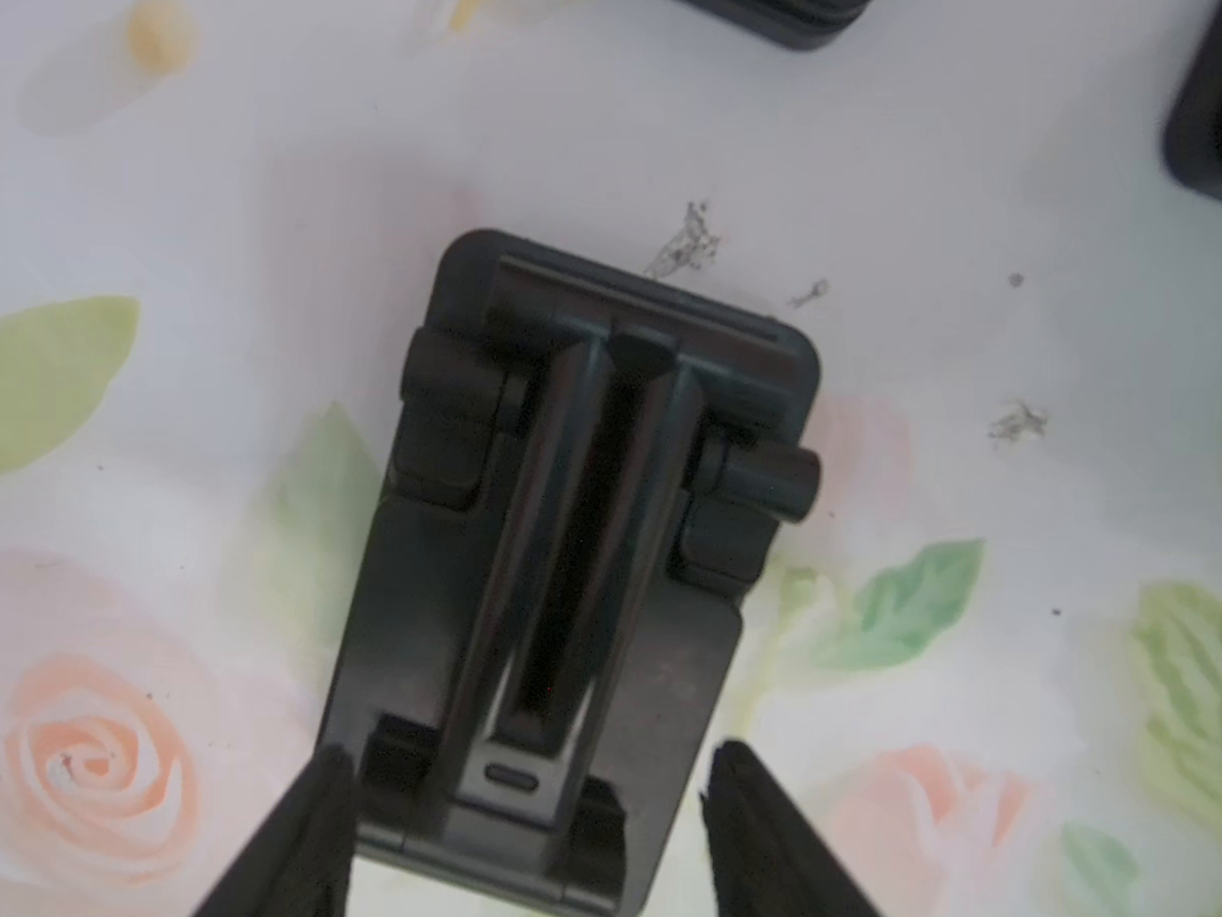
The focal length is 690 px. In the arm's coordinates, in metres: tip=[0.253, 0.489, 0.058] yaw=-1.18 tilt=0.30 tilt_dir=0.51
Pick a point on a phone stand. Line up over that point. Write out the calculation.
Phone stand: pixel (564, 584)
Where the gripper would land: (538, 700)
Gap right in the image ≈ 0.003 m
Gap up in the image ≈ 0.018 m
Image right, in the arm's axes = (cos(yaw), sin(yaw)) = (cos(-1.18), sin(-1.18)) = (0.381, -0.925)
Image up, in the arm's axes = (-sin(yaw), cos(yaw)) = (0.925, 0.381)
Move = gap right × image right + gap up × image up = 0.003 × (0.381, -0.925) + 0.018 × (0.925, 0.381) = (0.018, 0.004) m
Target = tip + move = (0.253, 0.489) + (0.018, 0.004) = (0.271, 0.493) m
Length of the move = √(0.018² + 0.004²) = 0.018 m
Lined up already (within 0.02 m)? 0.018 < 0.02, so yes
